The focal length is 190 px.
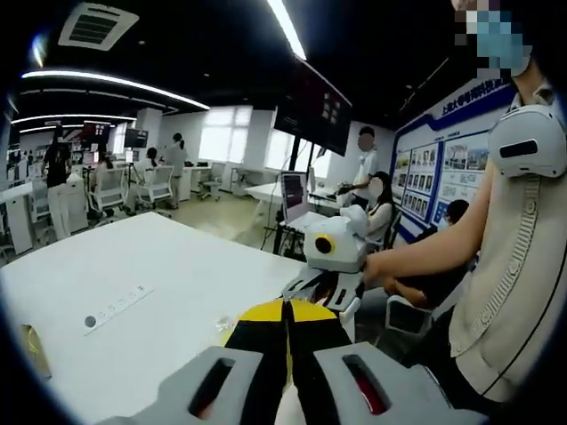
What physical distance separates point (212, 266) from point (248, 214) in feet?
10.651

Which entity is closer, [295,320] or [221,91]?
[295,320]

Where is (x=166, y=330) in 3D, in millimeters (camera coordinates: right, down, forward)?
(-277, 278, 316)

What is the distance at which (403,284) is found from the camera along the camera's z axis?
0.855 meters

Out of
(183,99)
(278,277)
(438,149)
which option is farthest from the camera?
(183,99)

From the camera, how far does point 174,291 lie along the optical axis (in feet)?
1.490

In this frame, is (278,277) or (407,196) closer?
(278,277)

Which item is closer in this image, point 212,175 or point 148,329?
point 148,329

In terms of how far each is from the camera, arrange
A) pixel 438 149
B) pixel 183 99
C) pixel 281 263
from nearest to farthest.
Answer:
pixel 281 263
pixel 438 149
pixel 183 99

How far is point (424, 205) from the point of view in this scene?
2.093 metres

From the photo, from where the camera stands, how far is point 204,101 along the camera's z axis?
183.23 inches

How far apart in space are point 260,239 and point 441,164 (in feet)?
9.036

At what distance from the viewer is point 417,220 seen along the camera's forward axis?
7.308 ft

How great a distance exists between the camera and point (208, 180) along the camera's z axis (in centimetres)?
459.4

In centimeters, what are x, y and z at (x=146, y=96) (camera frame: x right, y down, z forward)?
(-403.4, -339.1, 360.6)

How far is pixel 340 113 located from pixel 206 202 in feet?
12.825

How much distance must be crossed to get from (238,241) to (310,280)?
2.450m

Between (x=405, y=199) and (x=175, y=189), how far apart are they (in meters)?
4.346

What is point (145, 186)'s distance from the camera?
93.84 inches

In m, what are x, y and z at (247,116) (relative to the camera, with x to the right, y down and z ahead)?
(-1.055, -2.764, 4.832)

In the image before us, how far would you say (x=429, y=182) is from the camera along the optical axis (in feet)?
6.531

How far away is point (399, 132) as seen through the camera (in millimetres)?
3550

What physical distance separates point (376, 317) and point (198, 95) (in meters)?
5.835
